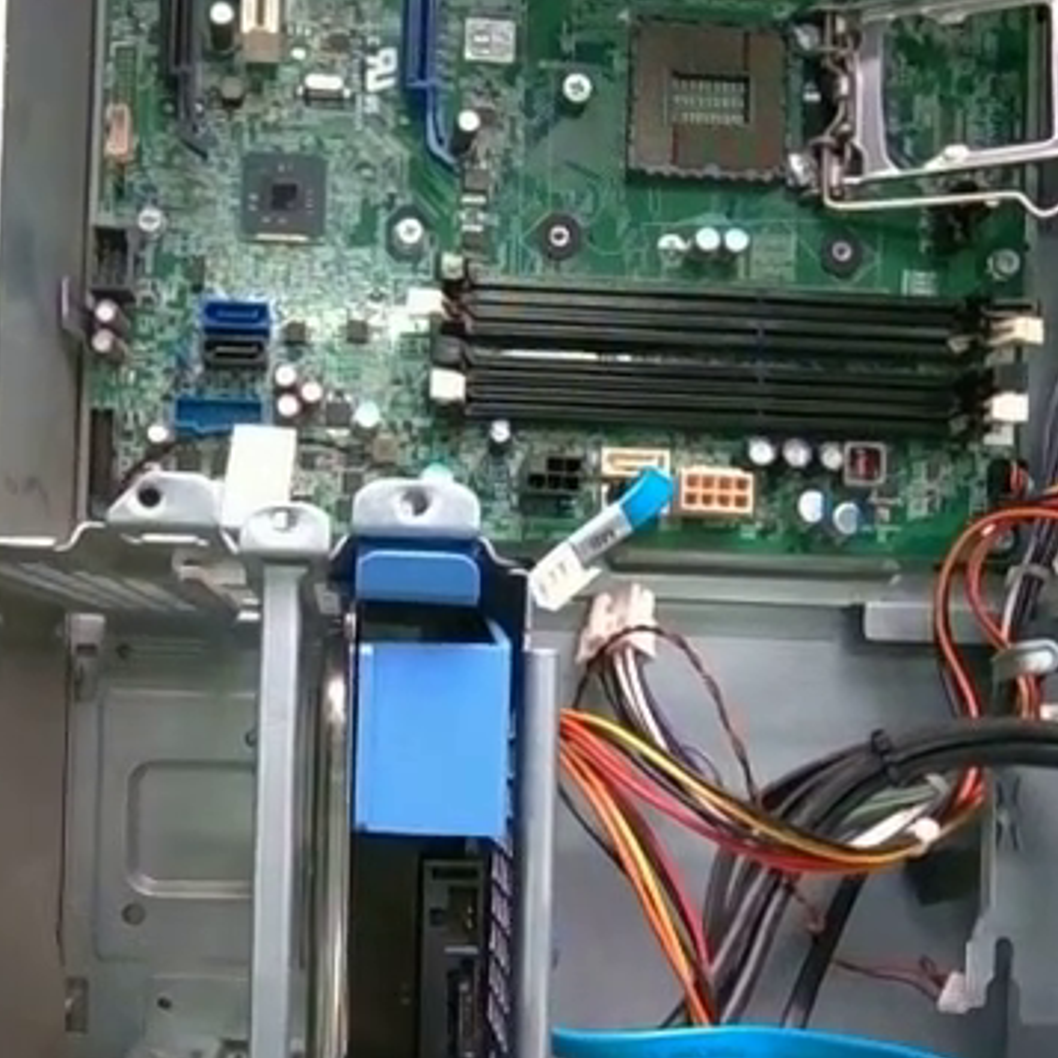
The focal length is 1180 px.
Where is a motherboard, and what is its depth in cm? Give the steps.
Position in the image: (469, 214)
Opposite edges: (90, 257), (1026, 257)
Apparent size = 1026 - 90 = 936 px
True size ≈ 24.6 cm
Distance = focal length * true size / apparent size = 1180 * 24.6 / 936 = 31.0 cm
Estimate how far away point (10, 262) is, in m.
0.245
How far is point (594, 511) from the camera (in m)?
0.304
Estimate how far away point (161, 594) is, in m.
0.251
